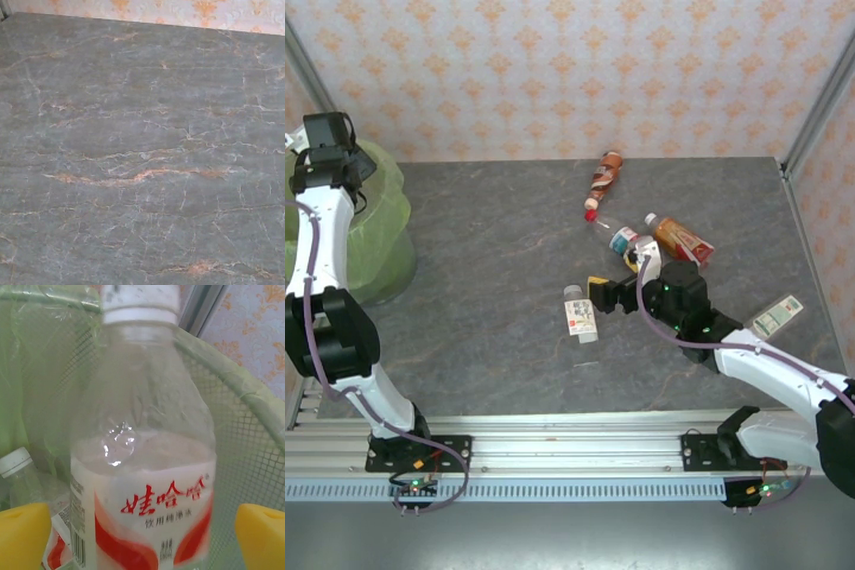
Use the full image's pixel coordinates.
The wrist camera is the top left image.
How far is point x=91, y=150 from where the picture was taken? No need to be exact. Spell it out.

four hundred thirty-five millimetres

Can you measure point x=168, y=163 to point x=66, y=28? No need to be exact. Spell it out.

three hundred seventy-three millimetres

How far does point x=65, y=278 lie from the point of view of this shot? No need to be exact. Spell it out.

three hundred seventeen millimetres

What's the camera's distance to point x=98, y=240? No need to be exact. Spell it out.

three hundred forty-three millimetres

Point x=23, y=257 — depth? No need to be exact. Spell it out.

three hundred forty millimetres

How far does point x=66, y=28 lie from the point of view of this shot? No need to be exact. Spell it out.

six hundred eighty-one millimetres

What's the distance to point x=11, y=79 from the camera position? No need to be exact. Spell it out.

five hundred eighty-five millimetres

